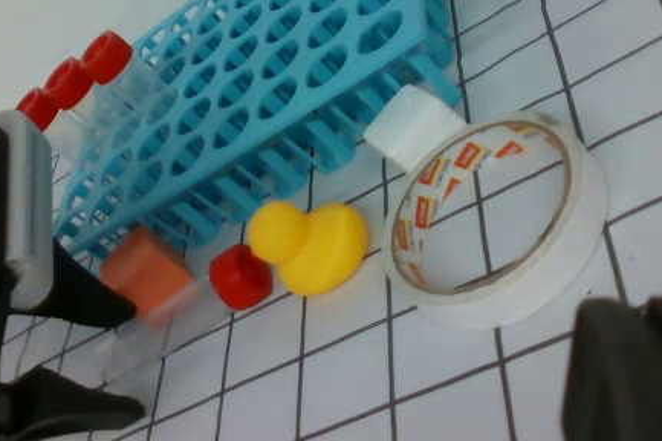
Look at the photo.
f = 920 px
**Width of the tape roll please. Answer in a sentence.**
My estimate is 0.085 m.

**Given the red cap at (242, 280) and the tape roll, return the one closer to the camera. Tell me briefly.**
The tape roll, it seems.

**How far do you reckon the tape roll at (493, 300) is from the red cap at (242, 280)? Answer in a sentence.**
They're about 0.138 m apart.

